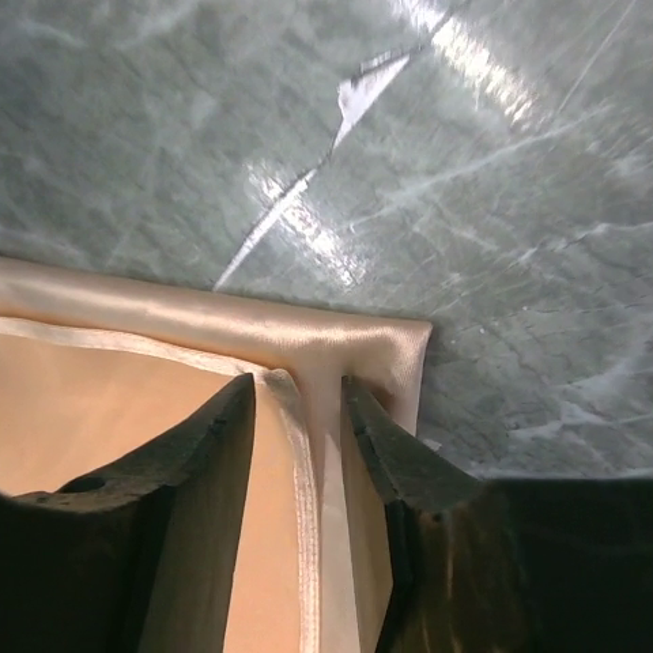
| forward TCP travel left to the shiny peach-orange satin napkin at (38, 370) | 3.6 cm |
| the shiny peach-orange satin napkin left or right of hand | left |
